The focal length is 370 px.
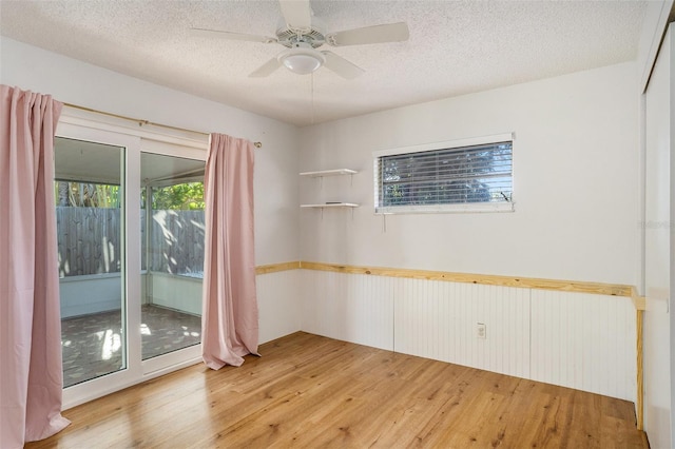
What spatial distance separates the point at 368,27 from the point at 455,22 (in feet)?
2.35

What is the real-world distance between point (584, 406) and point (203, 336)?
3101 millimetres

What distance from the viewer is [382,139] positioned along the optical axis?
3945 mm

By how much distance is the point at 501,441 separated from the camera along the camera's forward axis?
2.25 metres

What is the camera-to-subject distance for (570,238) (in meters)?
2.95

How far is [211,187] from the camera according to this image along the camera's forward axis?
342cm

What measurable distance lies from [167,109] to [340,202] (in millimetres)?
1957

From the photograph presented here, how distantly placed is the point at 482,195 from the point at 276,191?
2226 millimetres

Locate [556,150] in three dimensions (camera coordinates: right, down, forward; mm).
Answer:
(1765, -600, 3002)

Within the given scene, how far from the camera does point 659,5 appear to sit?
1595mm

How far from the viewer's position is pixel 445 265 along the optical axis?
11.6ft

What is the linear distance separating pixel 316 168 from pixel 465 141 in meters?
1.76

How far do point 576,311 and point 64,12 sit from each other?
3.95 m

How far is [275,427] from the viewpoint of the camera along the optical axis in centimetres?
241

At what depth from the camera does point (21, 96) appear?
2301 millimetres

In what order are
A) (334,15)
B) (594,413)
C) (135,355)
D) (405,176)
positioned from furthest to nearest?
(405,176), (135,355), (594,413), (334,15)

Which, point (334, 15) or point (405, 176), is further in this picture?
point (405, 176)

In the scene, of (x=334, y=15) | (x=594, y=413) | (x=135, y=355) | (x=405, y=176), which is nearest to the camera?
(x=334, y=15)

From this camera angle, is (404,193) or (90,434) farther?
(404,193)

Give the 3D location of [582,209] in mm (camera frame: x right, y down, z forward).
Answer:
(1910, -119, 2898)

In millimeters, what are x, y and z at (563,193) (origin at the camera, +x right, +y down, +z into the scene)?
(1806, -248, 2971)

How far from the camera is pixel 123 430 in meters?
2.36
